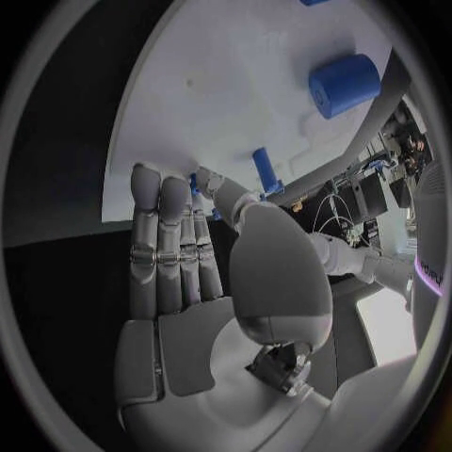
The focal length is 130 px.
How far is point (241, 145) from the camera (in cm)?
12.0
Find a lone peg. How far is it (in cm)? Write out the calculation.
Position in the image: (266, 169)
Endpoints: (259, 148), (274, 192)
Apparent size = √((274 − 259)² + (192 − 148)²) = 46 px
Real size ≈ 4.2 cm
Depth = focal length × real size / apparent size = 130 × 4.2 / 46 = 11.9 cm
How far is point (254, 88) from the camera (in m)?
0.066
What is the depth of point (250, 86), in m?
0.064
